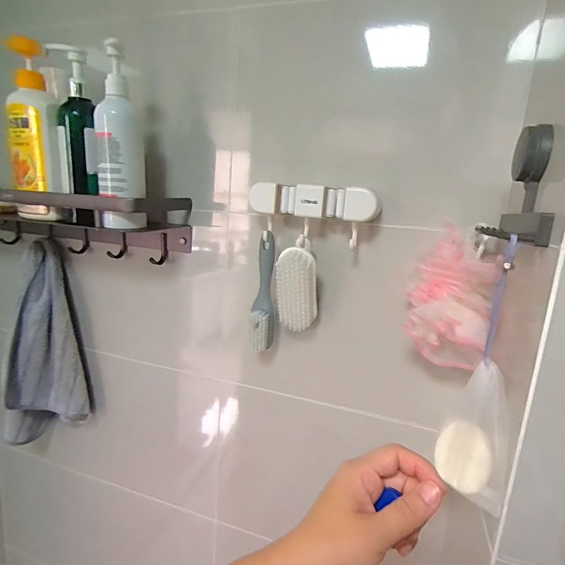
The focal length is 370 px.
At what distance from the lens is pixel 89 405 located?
2.468 feet

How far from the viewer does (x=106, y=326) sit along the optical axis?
0.77 m

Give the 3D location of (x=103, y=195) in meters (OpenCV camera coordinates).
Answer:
(-0.257, -0.125, 0.537)

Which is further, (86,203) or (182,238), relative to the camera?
(182,238)

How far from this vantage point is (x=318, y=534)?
0.825 ft

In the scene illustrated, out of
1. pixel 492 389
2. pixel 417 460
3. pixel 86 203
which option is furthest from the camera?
pixel 86 203

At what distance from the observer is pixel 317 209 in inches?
20.46

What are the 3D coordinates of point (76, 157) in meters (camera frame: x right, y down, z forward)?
(-0.301, -0.183, 0.548)

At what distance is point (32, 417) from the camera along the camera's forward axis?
2.508 ft

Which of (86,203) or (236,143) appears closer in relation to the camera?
(86,203)

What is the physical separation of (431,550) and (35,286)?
0.81m

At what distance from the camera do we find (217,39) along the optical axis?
1.863ft

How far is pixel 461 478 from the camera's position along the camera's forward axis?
386mm

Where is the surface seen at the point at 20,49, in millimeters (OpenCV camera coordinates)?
(-365, -325, 521)

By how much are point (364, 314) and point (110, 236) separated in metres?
0.47

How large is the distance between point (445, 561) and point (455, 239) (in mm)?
513

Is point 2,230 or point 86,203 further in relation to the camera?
point 2,230

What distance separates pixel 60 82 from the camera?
1.893 feet

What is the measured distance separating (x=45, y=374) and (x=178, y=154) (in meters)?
0.49

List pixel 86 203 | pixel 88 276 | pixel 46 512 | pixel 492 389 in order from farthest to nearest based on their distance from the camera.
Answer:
pixel 46 512, pixel 88 276, pixel 86 203, pixel 492 389

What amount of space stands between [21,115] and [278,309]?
46.1 centimetres

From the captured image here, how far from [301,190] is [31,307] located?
0.54m

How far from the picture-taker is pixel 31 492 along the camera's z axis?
2.840 ft
